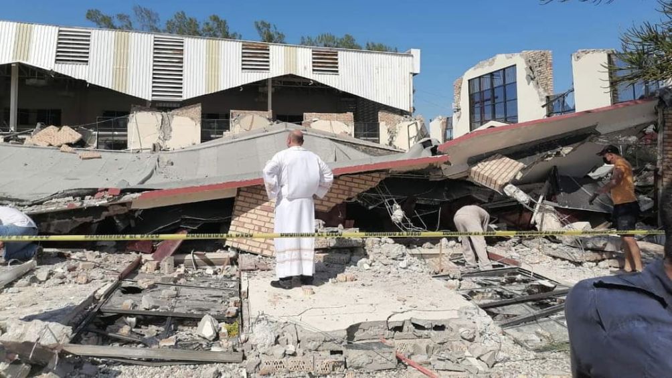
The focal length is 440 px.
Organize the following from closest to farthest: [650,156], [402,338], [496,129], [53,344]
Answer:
[53,344], [402,338], [496,129], [650,156]

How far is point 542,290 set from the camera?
5.12 meters

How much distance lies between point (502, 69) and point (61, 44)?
19381mm

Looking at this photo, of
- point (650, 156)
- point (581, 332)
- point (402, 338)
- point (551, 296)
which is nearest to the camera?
point (581, 332)

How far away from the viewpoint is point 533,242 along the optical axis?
7406 millimetres

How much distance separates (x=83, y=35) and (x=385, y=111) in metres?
13.1

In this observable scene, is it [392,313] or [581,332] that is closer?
[581,332]

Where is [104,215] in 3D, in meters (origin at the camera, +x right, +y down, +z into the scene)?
(-3.32, 0.37, 6.29)

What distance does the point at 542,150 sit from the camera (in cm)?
756

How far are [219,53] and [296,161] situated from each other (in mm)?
16183

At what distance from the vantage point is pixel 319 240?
587 cm

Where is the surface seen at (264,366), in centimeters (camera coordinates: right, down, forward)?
(-52, 128, 317)

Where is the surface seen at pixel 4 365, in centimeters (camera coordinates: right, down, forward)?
(-202, 107, 267)

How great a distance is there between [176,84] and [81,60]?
372 cm

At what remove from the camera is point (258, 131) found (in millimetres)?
10359

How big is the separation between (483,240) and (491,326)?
103 inches

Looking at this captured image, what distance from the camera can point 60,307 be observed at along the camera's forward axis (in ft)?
13.1

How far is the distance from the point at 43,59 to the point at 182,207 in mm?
15365

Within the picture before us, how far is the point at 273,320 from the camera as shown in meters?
3.67

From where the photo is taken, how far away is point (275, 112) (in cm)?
2278

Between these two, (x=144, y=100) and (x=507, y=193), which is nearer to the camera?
(x=507, y=193)

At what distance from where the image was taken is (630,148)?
29.7 ft

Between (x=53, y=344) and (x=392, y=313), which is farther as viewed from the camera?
(x=392, y=313)
